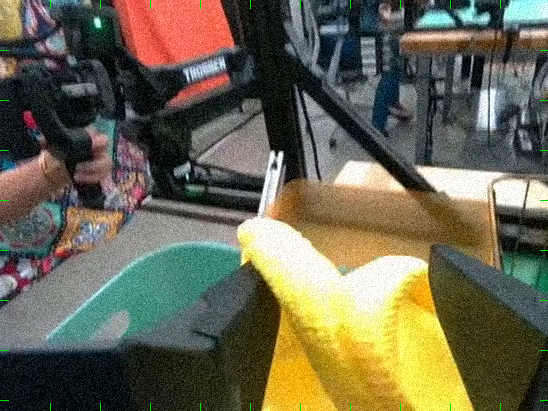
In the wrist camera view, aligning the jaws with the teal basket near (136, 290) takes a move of 16 cm to the left and 12 cm down.
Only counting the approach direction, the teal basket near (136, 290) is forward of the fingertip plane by 17 cm.
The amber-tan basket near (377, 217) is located 36 cm from the end effector's fingertips.
